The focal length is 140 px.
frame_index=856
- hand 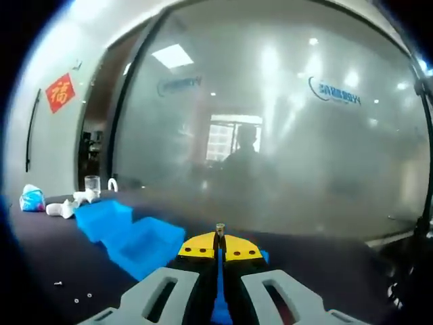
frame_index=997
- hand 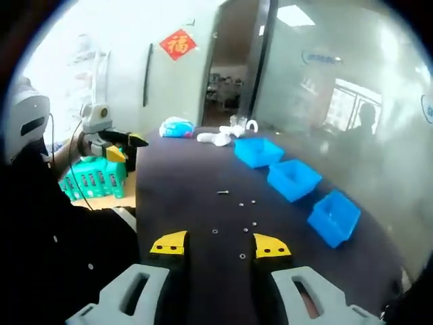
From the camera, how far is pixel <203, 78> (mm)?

1480

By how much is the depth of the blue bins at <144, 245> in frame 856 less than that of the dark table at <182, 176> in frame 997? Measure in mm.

99

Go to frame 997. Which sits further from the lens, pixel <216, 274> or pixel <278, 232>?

pixel <278, 232>

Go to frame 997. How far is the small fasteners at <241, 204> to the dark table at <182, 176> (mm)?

168

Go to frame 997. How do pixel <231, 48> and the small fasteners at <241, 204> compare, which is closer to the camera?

small fasteners at <241, 204>

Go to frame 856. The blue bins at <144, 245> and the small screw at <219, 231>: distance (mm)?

275

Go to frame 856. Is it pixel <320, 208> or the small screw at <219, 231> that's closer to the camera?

small screw at <219, 231>

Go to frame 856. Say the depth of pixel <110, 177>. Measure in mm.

636

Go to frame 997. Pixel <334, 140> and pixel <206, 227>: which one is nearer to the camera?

pixel <206, 227>

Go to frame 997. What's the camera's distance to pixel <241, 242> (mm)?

235

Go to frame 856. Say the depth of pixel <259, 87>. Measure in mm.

436

